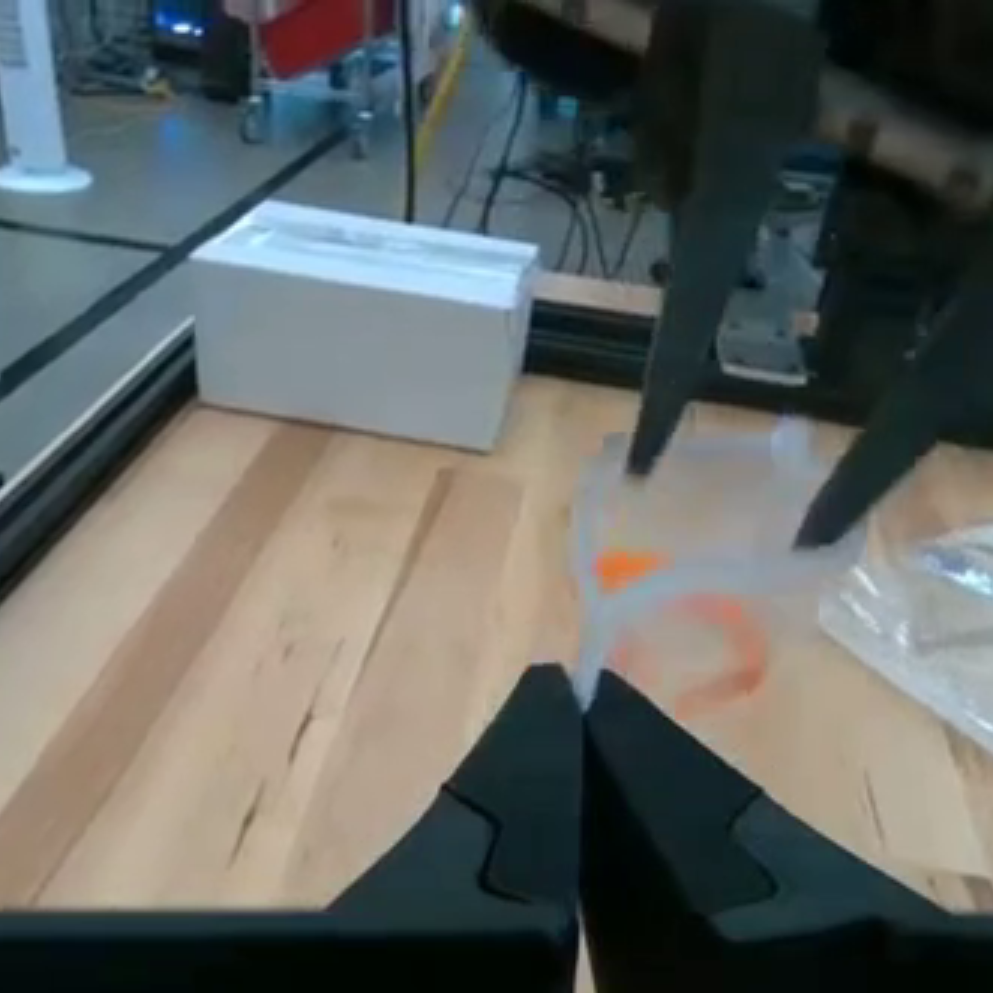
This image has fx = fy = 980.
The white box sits 47 cm from the camera.
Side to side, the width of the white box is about 16 cm.
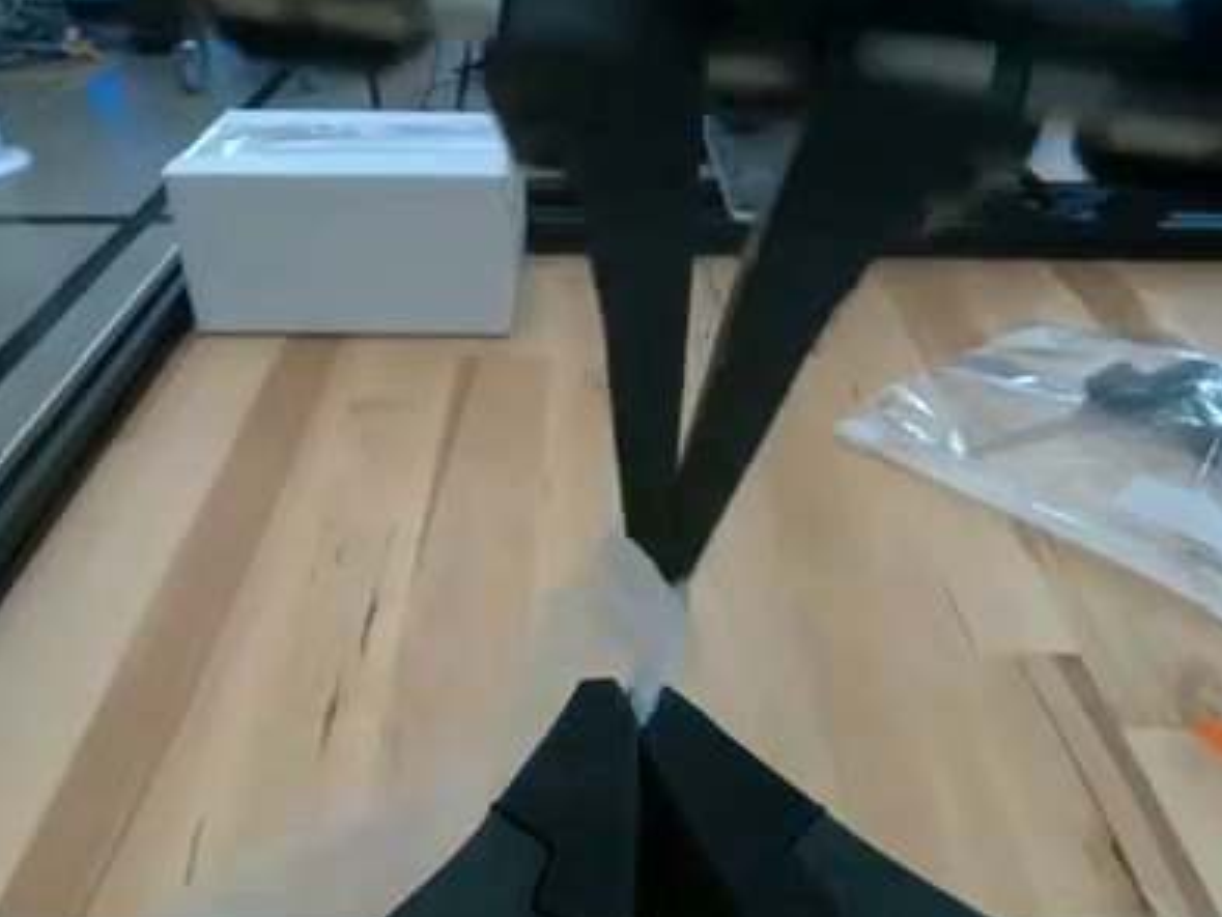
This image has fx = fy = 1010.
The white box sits 46 cm from the camera.
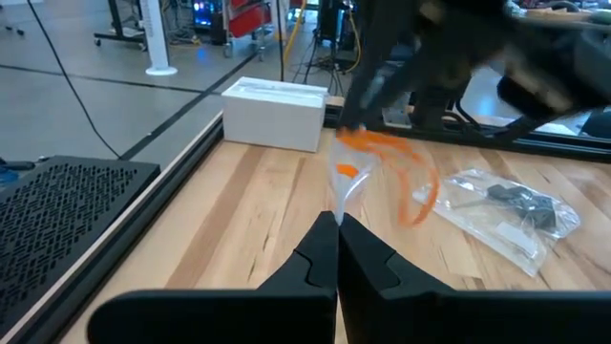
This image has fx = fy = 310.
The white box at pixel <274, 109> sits 48 cm from the camera.
